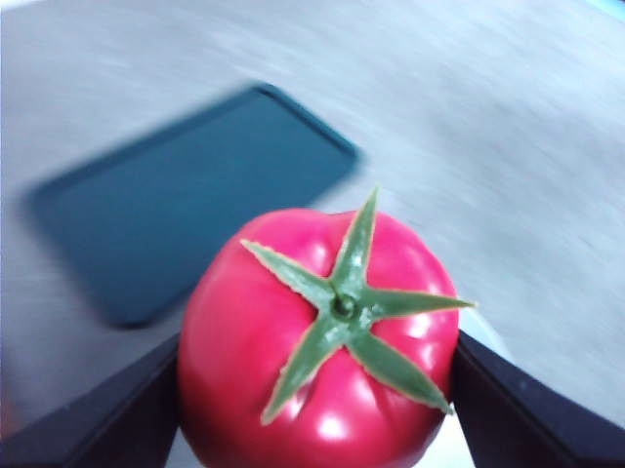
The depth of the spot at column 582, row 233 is 43.8 cm.
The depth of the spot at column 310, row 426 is 9.7 cm.
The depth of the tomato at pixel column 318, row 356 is 10.0 cm.
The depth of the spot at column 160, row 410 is 10.1 cm.
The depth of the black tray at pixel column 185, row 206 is 38.0 cm.
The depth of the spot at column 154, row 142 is 41.7 cm.
